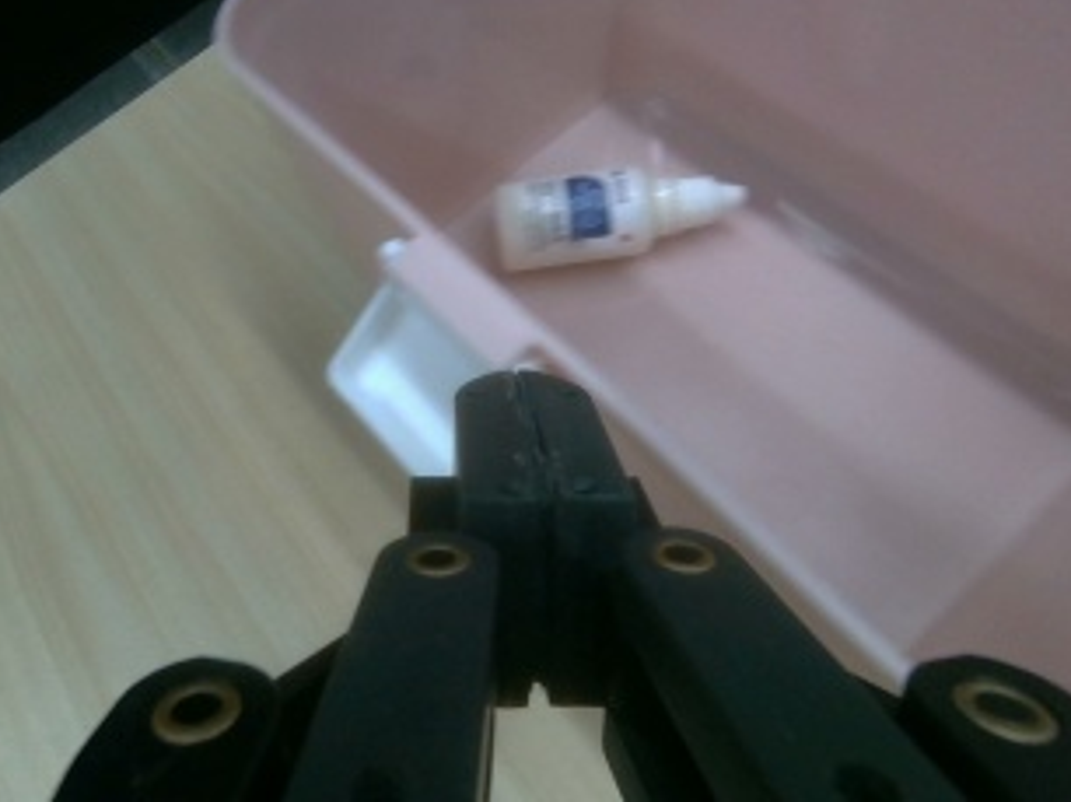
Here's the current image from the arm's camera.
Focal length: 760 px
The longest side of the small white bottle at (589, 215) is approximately 3 inches.
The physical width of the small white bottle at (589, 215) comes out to 1 inch.
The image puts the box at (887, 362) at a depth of 9 inches.
